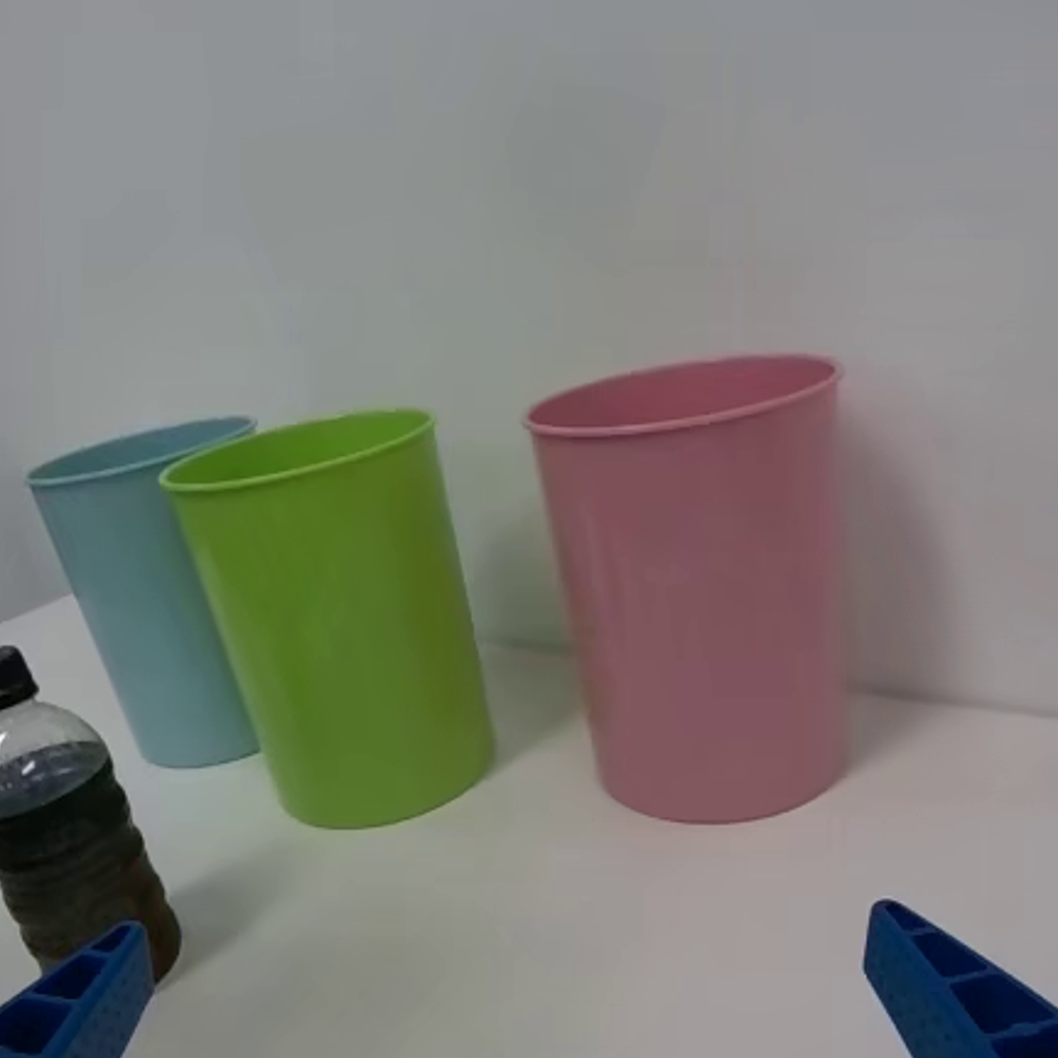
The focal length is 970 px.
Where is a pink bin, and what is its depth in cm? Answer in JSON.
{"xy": [700, 585], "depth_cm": 47.5}
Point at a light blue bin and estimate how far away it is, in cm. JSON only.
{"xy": [148, 585], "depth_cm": 64.9}
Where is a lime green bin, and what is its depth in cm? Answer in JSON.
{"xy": [332, 612], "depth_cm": 53.9}
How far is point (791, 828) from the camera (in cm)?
51.7
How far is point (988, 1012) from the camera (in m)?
0.120
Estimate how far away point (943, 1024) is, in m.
0.117
